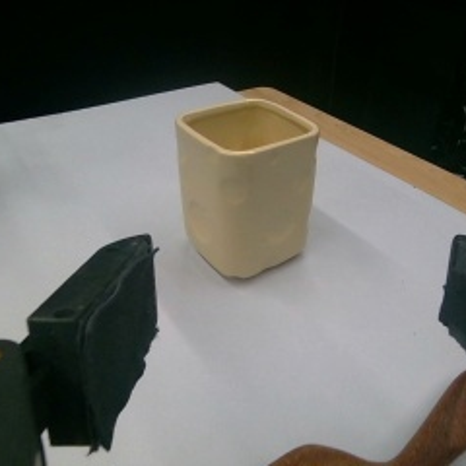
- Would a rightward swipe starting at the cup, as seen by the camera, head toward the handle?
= yes
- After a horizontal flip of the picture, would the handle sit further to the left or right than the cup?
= left
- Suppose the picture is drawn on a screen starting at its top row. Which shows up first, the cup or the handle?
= the cup
